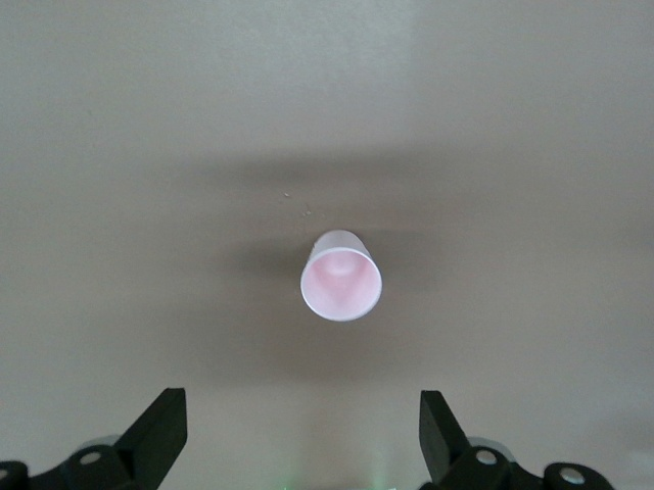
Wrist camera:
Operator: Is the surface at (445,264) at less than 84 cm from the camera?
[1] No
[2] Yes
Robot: 2
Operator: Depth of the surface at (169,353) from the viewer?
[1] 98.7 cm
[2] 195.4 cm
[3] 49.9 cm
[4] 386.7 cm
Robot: 3
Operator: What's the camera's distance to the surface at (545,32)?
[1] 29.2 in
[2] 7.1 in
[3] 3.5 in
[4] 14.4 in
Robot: 4
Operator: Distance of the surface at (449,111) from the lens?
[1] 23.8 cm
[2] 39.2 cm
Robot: 2
